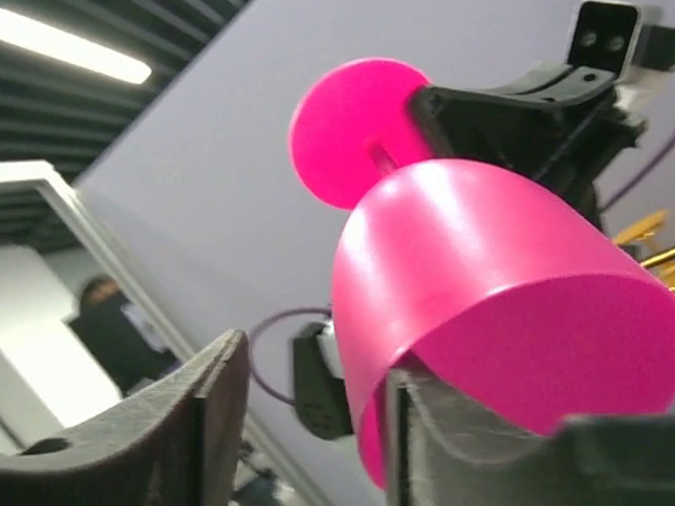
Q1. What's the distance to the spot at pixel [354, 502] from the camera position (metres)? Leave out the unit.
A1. 0.937

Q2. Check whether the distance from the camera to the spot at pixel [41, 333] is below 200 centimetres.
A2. No.

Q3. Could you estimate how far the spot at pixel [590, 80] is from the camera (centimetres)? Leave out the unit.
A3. 30.0

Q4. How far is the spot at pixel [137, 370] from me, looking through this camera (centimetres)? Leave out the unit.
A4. 111.6

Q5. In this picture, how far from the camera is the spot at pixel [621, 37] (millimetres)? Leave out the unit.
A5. 313

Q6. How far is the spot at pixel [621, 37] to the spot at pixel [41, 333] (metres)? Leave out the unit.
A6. 4.165

